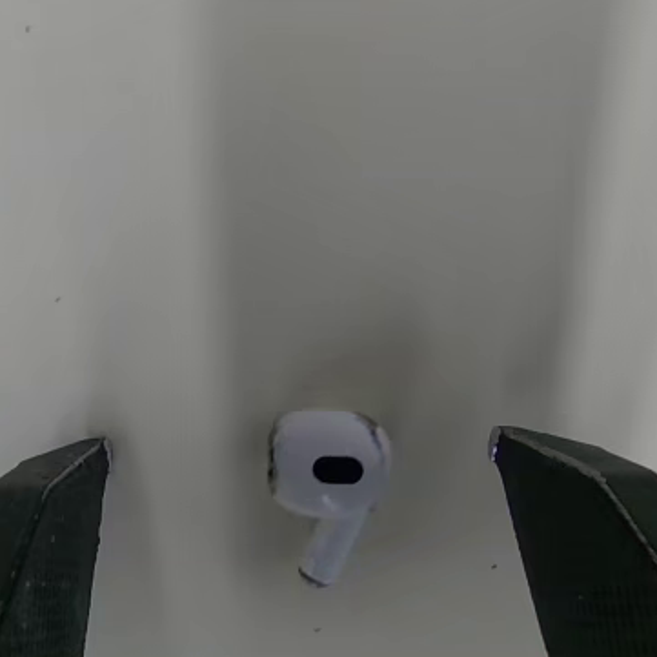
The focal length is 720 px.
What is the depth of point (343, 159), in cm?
8.8
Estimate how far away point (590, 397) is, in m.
0.104
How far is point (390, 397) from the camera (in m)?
0.101
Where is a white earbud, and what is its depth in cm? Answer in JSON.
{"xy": [326, 454], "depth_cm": 9.8}
